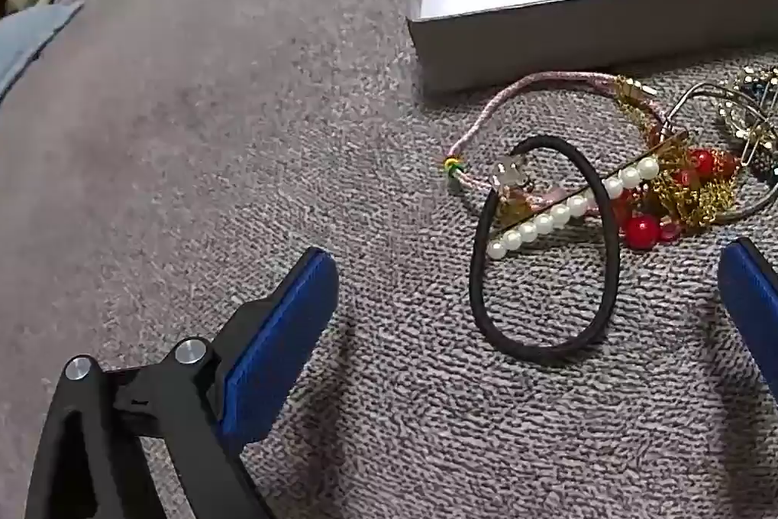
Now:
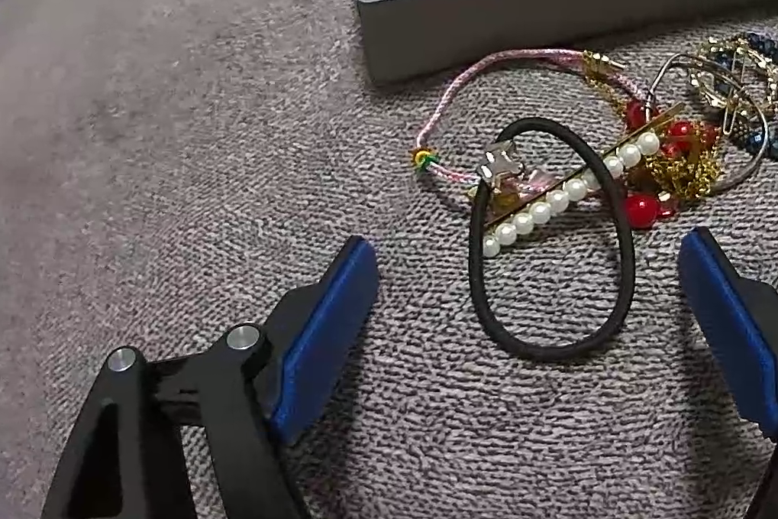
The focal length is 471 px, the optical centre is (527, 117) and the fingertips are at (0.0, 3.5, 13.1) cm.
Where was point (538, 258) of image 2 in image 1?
[538, 265]
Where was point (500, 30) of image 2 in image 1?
[547, 51]
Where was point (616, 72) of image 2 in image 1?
[646, 98]
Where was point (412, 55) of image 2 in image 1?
[463, 70]
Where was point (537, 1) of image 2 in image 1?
[583, 25]
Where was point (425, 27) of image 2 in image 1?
[474, 46]
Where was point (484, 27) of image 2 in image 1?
[531, 48]
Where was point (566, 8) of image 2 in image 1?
[611, 33]
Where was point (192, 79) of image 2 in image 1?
[267, 78]
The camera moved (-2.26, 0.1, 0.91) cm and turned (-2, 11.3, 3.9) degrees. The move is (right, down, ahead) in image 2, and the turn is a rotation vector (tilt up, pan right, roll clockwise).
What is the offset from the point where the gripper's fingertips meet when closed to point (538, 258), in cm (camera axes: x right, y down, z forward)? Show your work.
In image 1: (538, 265)
Lens distortion: small
Corrected for the turn = (538, 265) rotated by (2, -11.3, -3.9) degrees = (454, 251)
Shift in x = 454 − 538 = -84 px
Pixels from centre = 454 − 527 = -73 px
Depth = (focal length × move right − pixels from centre × move ahead) ÷ shift = (471 × (-2.26) − (-73) × 0.91) ÷ (-84) = (-1064.46 − (-66.43)) ÷ (-84) = -998.03 ÷ (-84) = 11.9 cm
Right of the camera = (x − centre x) × depth ÷ focal length = (538 − 527) × 11.9 ÷ 471 = 0.3 cm
Down from the camera = (y − centre y) × depth ÷ focal length = (258 − 117) × 11.9 ÷ 471 = 3.6 cm
Offset = (right, down, depth) − fingertips = (0.3, 3.6, 11.9) − (0.0, 3.5, 13.1) = (0.3, 0.1, -1.2) cm
Between the fingers? yes
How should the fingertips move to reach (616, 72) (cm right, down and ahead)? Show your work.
In image 1: (646, 98)
Lens distortion: small
Corrected for the turn = (646, 98) rotated by (2, -11.3, -3.9) degrees = (549, 78)
Shift in x = 549 − 616 = -67 px
Pixels from centre = 549 − 527 = 22 px
Depth = (focal length × move right − pixels from centre × move ahead) ÷ shift = (471 × (-2.26) − 22 × 0.91) ÷ (-67) = (-1064.46 − 20.02) ÷ (-67) = -1084.48 ÷ (-67) = 16.2 cm
Right of the camera = (x − centre x) × depth ÷ focal length = (616 − 527) × 16.2 ÷ 471 = 3.1 cm
Down from the camera = (y − centre y) × depth ÷ focal length = (72 − 117) × 16.2 ÷ 471 = -1.5 cm
Offset = (right, down, depth) − fingertips = (3.1, -1.5, 16.2) − (0.0, 3.5, 13.1) = (3.1, -5.0, 3.1) cm
Between the fingers? no
